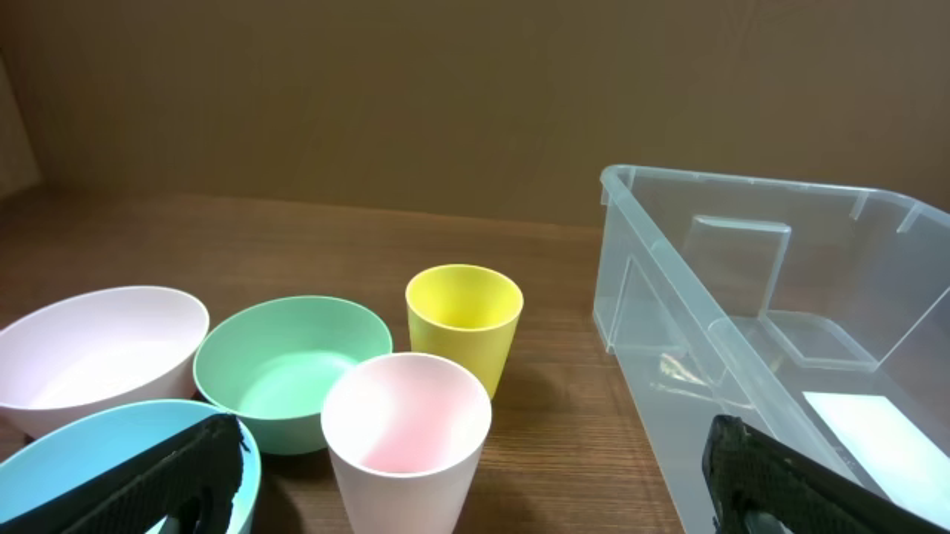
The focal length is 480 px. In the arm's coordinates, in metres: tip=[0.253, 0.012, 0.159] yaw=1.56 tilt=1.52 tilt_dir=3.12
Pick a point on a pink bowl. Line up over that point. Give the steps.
Pink bowl: pixel (97, 350)
Going straight down, the gripper lands: below the image
Gap right in the image ≈ -0.249 m
Gap up in the image ≈ 0.196 m
Image right, in the arm's axes = (cos(yaw), sin(yaw)) = (cos(1.56), sin(1.56)) = (0.011, 1.000)
Image up, in the arm's axes = (-sin(yaw), cos(yaw)) = (-1.000, 0.011)
Move = gap right × image right + gap up × image up = -0.249 × (0.011, 1.000) + 0.196 × (-1.000, 0.011) = (-0.199, -0.247) m
Target = tip + move = (0.253, 0.012) + (-0.199, -0.247) = (0.054, -0.235) m
Length of the move = √((-0.199)² + (-0.247)²) = 0.317 m
Already lined up (within 0.02 m)? 0.317 ≥ 0.02, so no
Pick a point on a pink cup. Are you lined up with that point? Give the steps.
Pink cup: pixel (407, 407)
Going straight down, the gripper lands: below the image
Gap right in the image ≈ -0.025 m
Gap up in the image ≈ 0.127 m
Image right, in the arm's axes = (cos(yaw), sin(yaw)) = (cos(1.56), sin(1.56)) = (0.011, 1.000)
Image up, in the arm's axes = (-sin(yaw), cos(yaw)) = (-1.000, 0.011)
Move = gap right × image right + gap up × image up = -0.025 × (0.011, 1.000) + 0.127 × (-1.000, 0.011) = (-0.127, -0.024) m
Target = tip + move = (0.253, 0.012) + (-0.127, -0.024) = (0.126, -0.012) m
Length of the move = √((-0.127)² + (-0.024)²) = 0.129 m
Lined up (within 0.02 m)? 0.129 ≥ 0.02, so no
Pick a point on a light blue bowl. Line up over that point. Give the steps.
Light blue bowl: pixel (94, 444)
Going straight down, the gripper lands: below the image
Gap right in the image ≈ -0.181 m
Gap up in the image ≈ 0.102 m
Image right, in the arm's axes = (cos(yaw), sin(yaw)) = (cos(1.56), sin(1.56)) = (0.011, 1.000)
Image up, in the arm's axes = (-sin(yaw), cos(yaw)) = (-1.000, 0.011)
Move = gap right × image right + gap up × image up = -0.181 × (0.011, 1.000) + 0.102 × (-1.000, 0.011) = (-0.104, -0.180) m
Target = tip + move = (0.253, 0.012) + (-0.104, -0.180) = (0.149, -0.168) m
Length of the move = √((-0.104)² + (-0.180)²) = 0.208 m
Already lined up (within 0.02 m)? 0.208 ≥ 0.02, so no
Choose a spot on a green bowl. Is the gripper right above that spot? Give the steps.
Green bowl: pixel (275, 355)
Going straight down, the gripper lands: below the image
Gap right in the image ≈ -0.130 m
Gap up in the image ≈ 0.208 m
Image right, in the arm's axes = (cos(yaw), sin(yaw)) = (cos(1.56), sin(1.56)) = (0.011, 1.000)
Image up, in the arm's axes = (-sin(yaw), cos(yaw)) = (-1.000, 0.011)
Move = gap right × image right + gap up × image up = -0.130 × (0.011, 1.000) + 0.208 × (-1.000, 0.011) = (-0.209, -0.128) m
Target = tip + move = (0.253, 0.012) + (-0.209, -0.128) = (0.044, -0.116) m
Length of the move = √((-0.209)² + (-0.128)²) = 0.245 m
Lined up (within 0.02 m)? 0.245 ≥ 0.02, so no
